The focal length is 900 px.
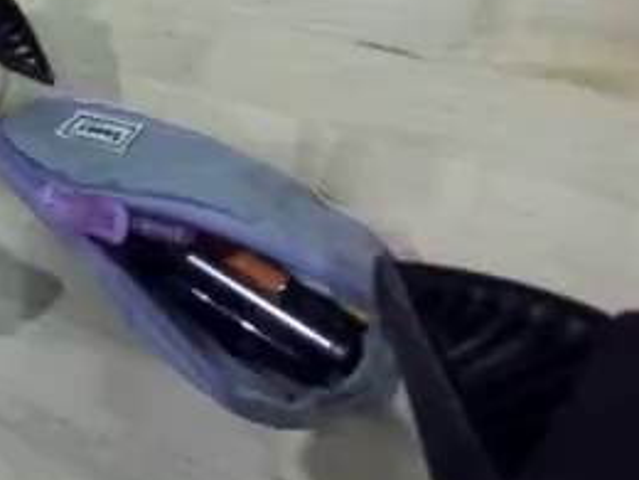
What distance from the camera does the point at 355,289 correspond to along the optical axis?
0.343m

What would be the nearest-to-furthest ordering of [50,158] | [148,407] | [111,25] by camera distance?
[50,158], [148,407], [111,25]

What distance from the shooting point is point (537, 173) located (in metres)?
0.418

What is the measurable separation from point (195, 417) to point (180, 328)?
8.6 centimetres

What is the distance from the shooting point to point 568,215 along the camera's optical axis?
0.412 m

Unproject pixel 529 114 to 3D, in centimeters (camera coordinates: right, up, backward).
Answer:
(9.2, 5.7, -42.4)

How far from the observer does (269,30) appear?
0.464m

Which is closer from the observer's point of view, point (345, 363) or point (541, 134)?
point (345, 363)

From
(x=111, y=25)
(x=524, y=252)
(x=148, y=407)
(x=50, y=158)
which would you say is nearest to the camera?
(x=50, y=158)

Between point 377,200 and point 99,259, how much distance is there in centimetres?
13.8

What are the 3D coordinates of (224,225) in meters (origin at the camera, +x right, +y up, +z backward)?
(-0.037, 0.006, -0.349)

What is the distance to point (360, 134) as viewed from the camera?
1.451 ft

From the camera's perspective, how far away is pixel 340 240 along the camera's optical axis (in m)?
0.358

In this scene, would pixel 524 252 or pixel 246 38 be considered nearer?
pixel 524 252

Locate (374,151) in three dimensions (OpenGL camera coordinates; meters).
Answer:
(0.025, 0.042, -0.438)

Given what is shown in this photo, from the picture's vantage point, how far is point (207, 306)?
404mm

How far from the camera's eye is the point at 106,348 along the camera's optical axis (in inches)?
17.93

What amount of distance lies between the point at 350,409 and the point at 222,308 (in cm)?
7.4

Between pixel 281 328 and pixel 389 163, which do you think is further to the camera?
pixel 389 163

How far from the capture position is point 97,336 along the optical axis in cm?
45.8

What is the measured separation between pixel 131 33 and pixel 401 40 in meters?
0.150

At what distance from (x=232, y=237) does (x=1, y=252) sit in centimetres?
19.6

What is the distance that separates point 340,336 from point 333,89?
12.9cm
